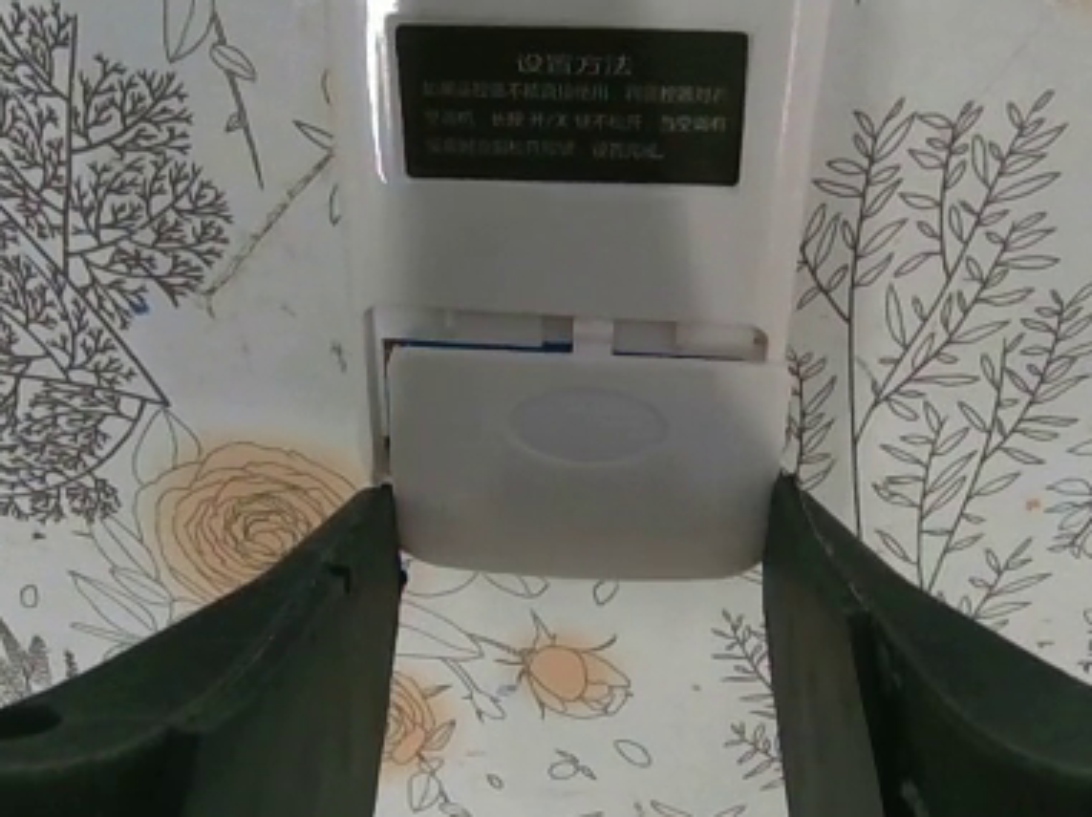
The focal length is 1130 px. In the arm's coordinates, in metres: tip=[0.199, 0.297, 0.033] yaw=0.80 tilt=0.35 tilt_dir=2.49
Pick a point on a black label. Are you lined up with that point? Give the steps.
Black label: pixel (554, 104)
Spot straight below the gripper: (586, 512)
Error right in the picture ≈ -0.003 m
Error up in the picture ≈ 0.056 m
Picture right, in the arm's axes = (cos(yaw), sin(yaw)) = (cos(0.80), sin(0.80)) = (0.697, 0.717)
Picture up, in the arm's axes = (-sin(yaw), cos(yaw)) = (-0.717, 0.697)
Move = error right × picture right + error up × picture up = -0.003 × (0.697, 0.717) + 0.056 × (-0.717, 0.697) = (-0.042, 0.037) m
New position = tip + move = (0.199, 0.297) + (-0.042, 0.037) = (0.157, 0.334) m
Length of the move = √((-0.042)² + 0.037²) = 0.056 m
Lined up (within 0.02 m)? 0.056 ≥ 0.02, so no
